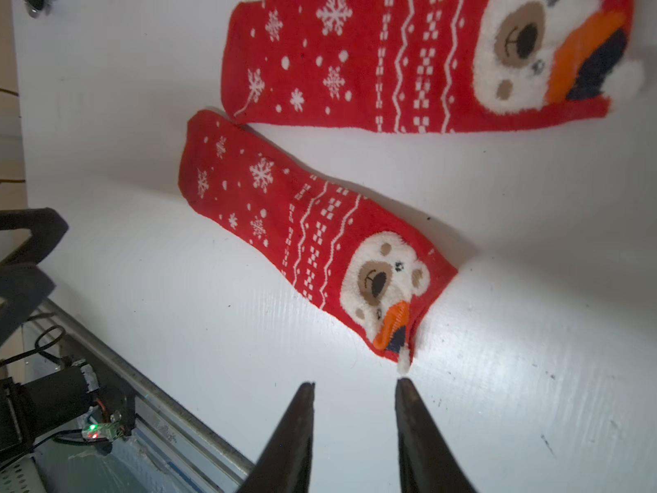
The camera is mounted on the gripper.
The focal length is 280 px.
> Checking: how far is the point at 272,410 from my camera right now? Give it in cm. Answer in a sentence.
The image puts the point at 272,410 at a depth of 23.8 centimetres.
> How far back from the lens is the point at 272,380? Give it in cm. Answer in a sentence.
The camera sees the point at 272,380 at a depth of 23.4 centimetres.
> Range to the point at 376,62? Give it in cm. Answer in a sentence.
From where the picture was taken, the point at 376,62 is about 15.2 centimetres away.
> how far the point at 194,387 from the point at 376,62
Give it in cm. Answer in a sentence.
Going straight from the point at 194,387 to the point at 376,62 covers 32.0 centimetres.
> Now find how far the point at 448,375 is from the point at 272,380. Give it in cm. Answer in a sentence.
The real-world distance between the point at 272,380 and the point at 448,375 is approximately 14.3 centimetres.
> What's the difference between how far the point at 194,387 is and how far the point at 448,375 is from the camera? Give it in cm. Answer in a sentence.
Subtracting the depth of the point at 448,375 from that of the point at 194,387 gives 13.7 centimetres.
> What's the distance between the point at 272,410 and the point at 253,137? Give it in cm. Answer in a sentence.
A straight line from the point at 272,410 to the point at 253,137 would be 20.8 centimetres long.
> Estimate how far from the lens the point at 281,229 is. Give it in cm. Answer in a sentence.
The camera sees the point at 281,229 at a depth of 20.3 centimetres.
